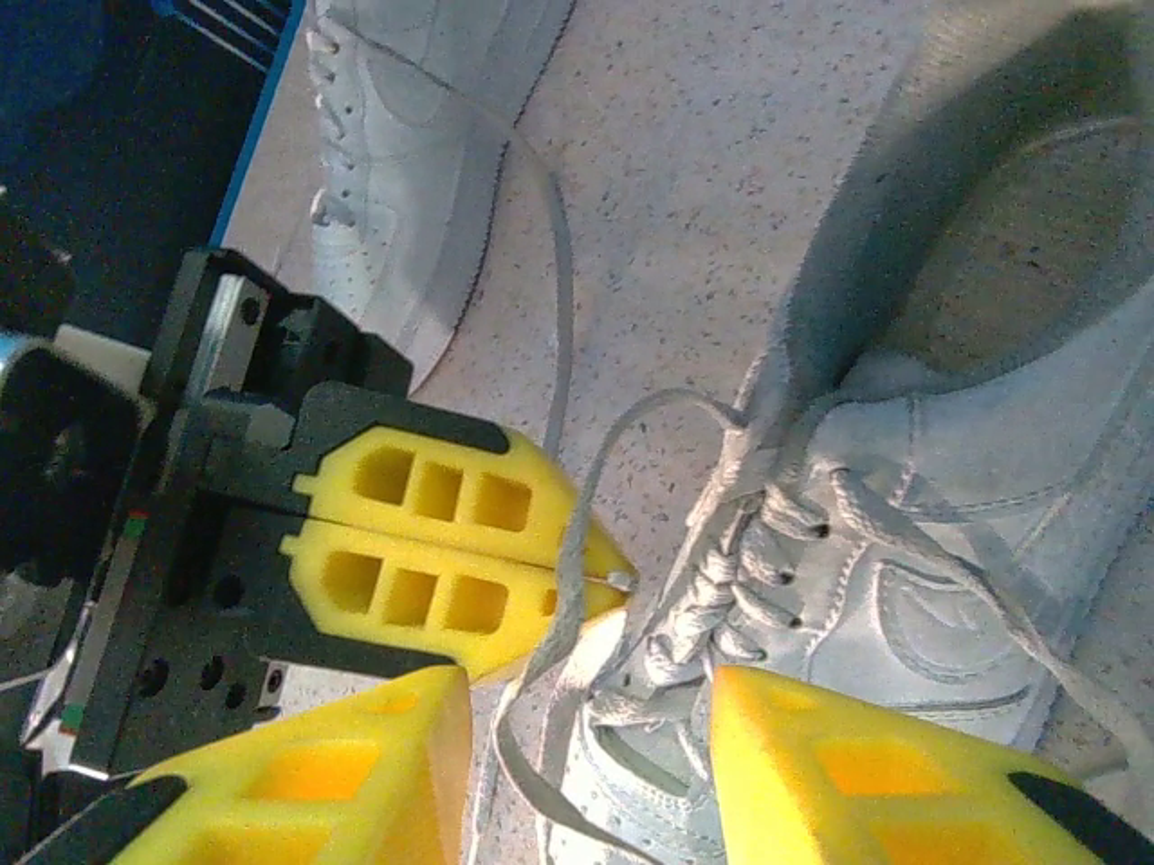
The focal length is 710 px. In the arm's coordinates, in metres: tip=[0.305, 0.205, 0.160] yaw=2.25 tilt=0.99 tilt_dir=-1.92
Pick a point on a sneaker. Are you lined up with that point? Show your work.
Sneaker: at (911, 521)
Spot straight below the gripper: (909, 691)
Gap right in the picture ~ 0.031 m
Gap up in the picture ~ 0.028 m
Picture right, in the arm's axes = (cos(yaw), sin(yaw)) = (cos(2.25), sin(2.25)) = (-0.628, 0.778)
Picture up, in the arm's axes = (-sin(yaw), cos(yaw)) = (-0.778, -0.628)
Move = gap right * picture right + gap up * picture up = 0.031 * (-0.628, 0.778) + 0.028 * (-0.778, -0.628) = (-0.041, 0.007) m
Goal = tip + move = (0.305, 0.205) + (-0.041, 0.007) = (0.264, 0.212) m
Length of the move = sqrt((-0.041)**2 + 0.007**2) = 0.042 m
Lined up (within 0.02 m)? 0.042 >= 0.02, so no
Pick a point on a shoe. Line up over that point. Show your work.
Shoe: at (402, 208)
Spot straight below the gripper: (909, 691)
Gap right in the picture ~ -0.185 m
Gap up in the picture ~ 0.224 m
Picture right, in the arm's axes = (cos(yaw), sin(yaw)) = (cos(2.25), sin(2.25)) = (-0.628, 0.778)
Picture up, in the arm's axes = (-sin(yaw), cos(yaw)) = (-0.778, -0.628)
Move = gap right * picture right + gap up * picture up = -0.185 * (-0.628, 0.778) + 0.224 * (-0.778, -0.628) = (-0.058, -0.285) m
Goal = tip + move = (0.305, 0.205) + (-0.058, -0.285) = (0.247, -0.080) m
Length of the move = sqrt((-0.058)**2 + (-0.285)**2) = 0.291 m
Lined up already (within 0.02 m)? 0.291 >= 0.02, so no
